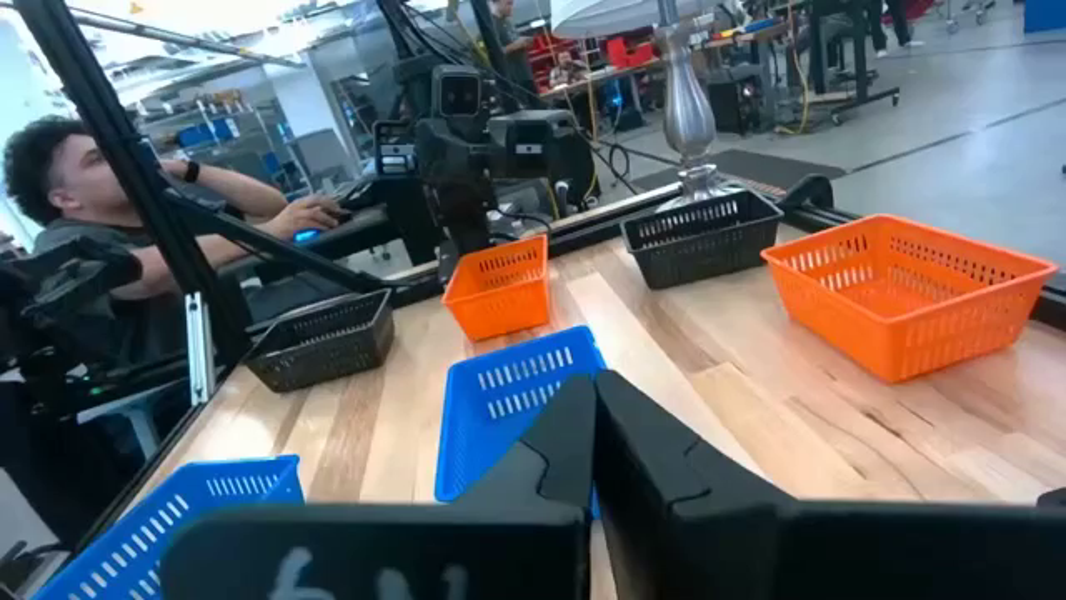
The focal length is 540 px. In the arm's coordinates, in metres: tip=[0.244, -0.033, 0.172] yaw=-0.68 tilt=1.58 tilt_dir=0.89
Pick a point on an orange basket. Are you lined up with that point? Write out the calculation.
Orange basket: at (911, 294)
Spot straight below the gripper: below the picture
Offset right in the picture ≈ 0.247 m
Offset up in the picture ≈ 0.302 m
Picture right, in the arm's axes = (cos(yaw), sin(yaw)) = (cos(-0.68), sin(-0.68)) = (0.778, -0.629)
Picture up, in the arm's axes = (-sin(yaw), cos(yaw)) = (0.629, 0.778)
Move = offset right * picture right + offset up * picture up = 0.247 * (0.778, -0.629) + 0.302 * (0.629, 0.778) = (0.382, 0.080) m
Goal = tip + move = (0.244, -0.033) + (0.382, 0.080) = (0.626, 0.047) m
Distance to move = sqrt(0.382^2 + 0.080^2) = 0.390 m
Lined up (within 0.02 m)? 0.390 >= 0.02, so no
